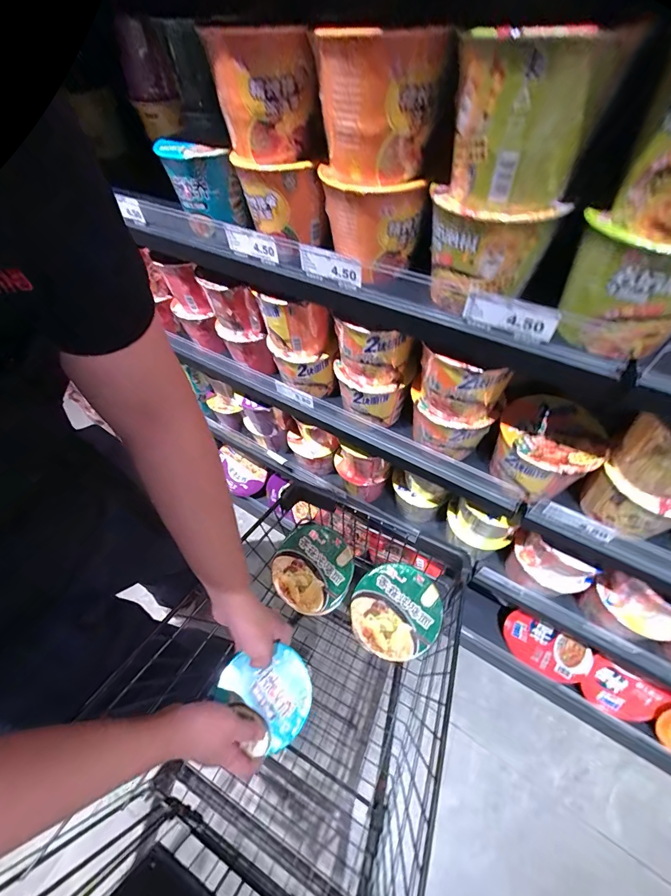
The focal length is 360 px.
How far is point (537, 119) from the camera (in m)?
0.241
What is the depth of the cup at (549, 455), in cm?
52.9
